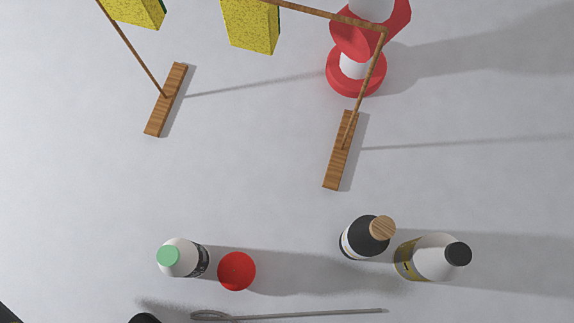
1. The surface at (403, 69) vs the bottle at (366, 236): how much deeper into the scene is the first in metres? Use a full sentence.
The depth of the surface at (403, 69) minus the depth of the bottle at (366, 236) comes out to 0.277 metres.
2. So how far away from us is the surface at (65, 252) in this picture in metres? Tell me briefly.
The depth at the surface at (65, 252) is 0.723 metres.
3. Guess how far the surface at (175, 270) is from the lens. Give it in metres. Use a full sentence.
The z-distance from the camera to the surface at (175, 270) is 0.585 metres.
